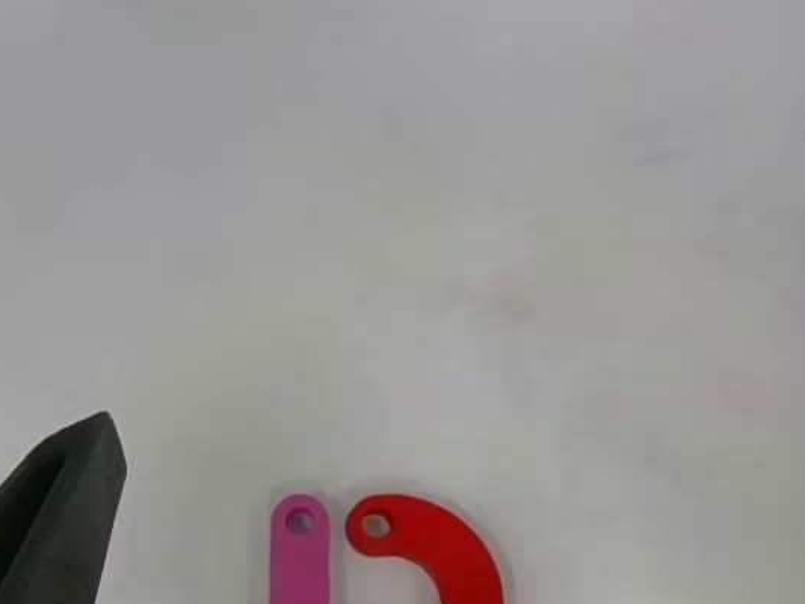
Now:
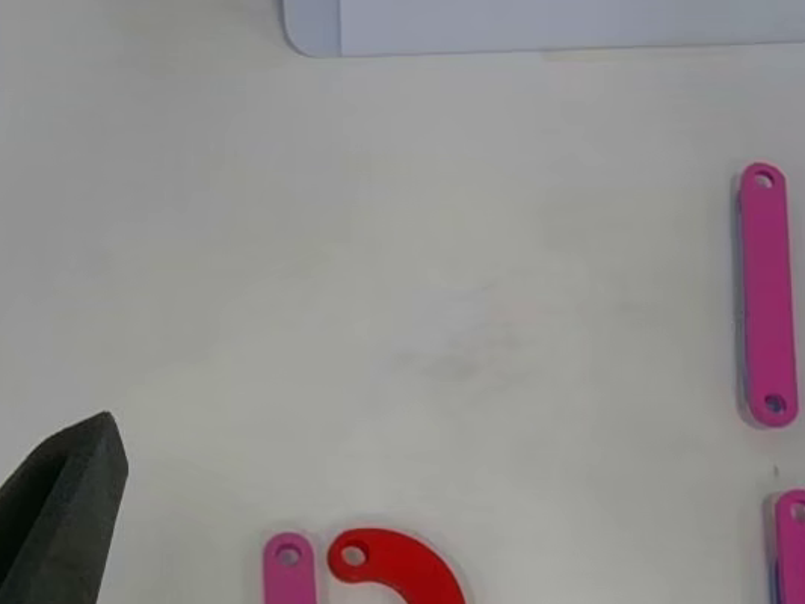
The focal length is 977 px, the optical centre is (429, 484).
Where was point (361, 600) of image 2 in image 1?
[382, 578]
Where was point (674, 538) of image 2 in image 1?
[755, 524]
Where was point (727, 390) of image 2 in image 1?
out of view
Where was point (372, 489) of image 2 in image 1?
[401, 450]
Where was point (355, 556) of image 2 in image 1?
[378, 526]
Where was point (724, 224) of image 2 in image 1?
out of view
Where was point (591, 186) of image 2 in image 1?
[687, 95]
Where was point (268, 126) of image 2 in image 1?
[311, 10]
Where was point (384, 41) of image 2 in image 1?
out of view
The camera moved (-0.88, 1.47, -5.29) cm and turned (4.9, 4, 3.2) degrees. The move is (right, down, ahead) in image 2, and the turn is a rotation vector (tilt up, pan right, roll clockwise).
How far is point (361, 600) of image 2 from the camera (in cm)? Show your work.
In image 1: (382, 578)
Lens distortion: small
With the camera's turn undone = (382, 578) rotated by (-4.9, -4, -3.2) degrees = (320, 668)
Parallax in y = 668 - 600 = 68 px
Pixels from centre = 668 - 484 = 184 px
Depth = (focal length × move down - pixels from centre × move ahead) / parallax = (977 × 1.47 - 184 × (-5.29)) / 68 = (1436.19 - (-973.36)) / 68 = 2409.55 / 68 = 35.4 cm
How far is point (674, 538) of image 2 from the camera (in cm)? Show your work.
In image 1: (755, 524)
Lens distortion: small
With the camera's turn undone = (755, 524) rotated by (-4.9, -4, -3.2) degrees = (687, 590)
Parallax in y = 590 - 538 = 52 px
Pixels from centre = 590 - 484 = 106 px
Depth = (focal length × move down - pixels from centre × move ahead) / parallax = (977 × 1.47 - 106 × (-5.29)) / 52 = (1436.19 - (-560.74)) / 52 = 1996.93 / 52 = 38.4 cm
